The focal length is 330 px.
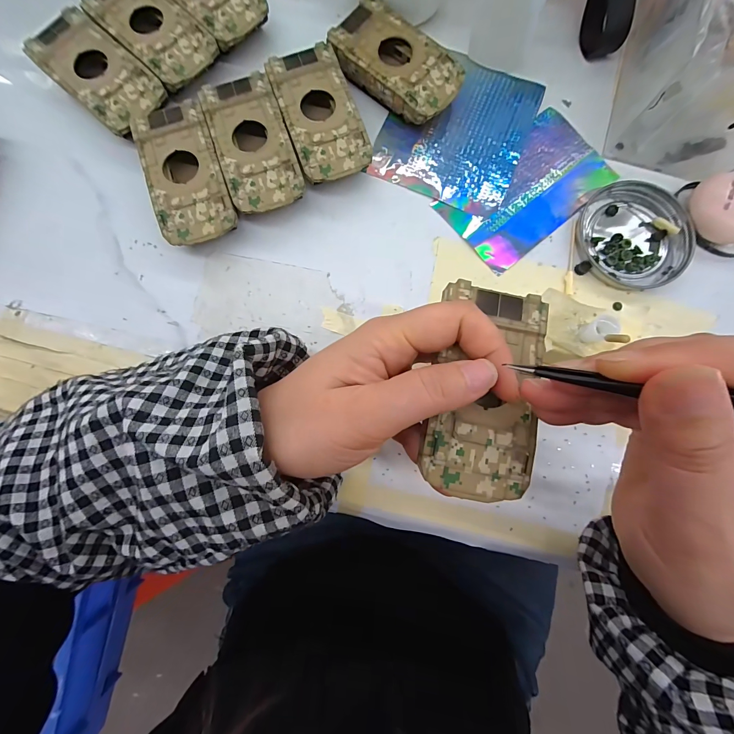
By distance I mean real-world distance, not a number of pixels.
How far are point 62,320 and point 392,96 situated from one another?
0.932 feet

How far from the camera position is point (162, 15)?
24.0 cm

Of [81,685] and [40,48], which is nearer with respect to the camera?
[40,48]

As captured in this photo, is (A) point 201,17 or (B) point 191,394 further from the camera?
(A) point 201,17

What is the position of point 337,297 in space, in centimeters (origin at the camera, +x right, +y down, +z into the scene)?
(-2.1, -5.0, 23.7)

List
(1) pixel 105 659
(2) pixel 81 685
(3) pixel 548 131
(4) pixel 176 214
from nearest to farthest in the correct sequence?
1. (4) pixel 176 214
2. (3) pixel 548 131
3. (2) pixel 81 685
4. (1) pixel 105 659

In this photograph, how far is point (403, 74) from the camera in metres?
0.234

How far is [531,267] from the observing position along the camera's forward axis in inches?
9.47

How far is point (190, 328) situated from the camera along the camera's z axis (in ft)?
0.767

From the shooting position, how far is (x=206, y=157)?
0.225 meters

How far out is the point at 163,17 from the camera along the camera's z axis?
239 mm

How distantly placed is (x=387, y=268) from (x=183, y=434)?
0.561ft

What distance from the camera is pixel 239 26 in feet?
0.798

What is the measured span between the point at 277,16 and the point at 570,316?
0.319m

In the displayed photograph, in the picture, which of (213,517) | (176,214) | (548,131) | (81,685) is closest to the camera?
(213,517)

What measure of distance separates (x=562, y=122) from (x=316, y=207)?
0.657 ft

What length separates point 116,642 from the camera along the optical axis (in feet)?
1.445

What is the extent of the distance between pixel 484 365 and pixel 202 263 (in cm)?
21.1

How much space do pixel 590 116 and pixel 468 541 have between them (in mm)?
328

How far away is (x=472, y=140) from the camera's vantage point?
0.831 ft

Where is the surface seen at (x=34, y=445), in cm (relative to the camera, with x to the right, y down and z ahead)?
(-17.7, 4.2, 17.6)

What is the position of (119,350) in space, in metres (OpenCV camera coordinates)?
(-0.175, -0.012, 0.234)
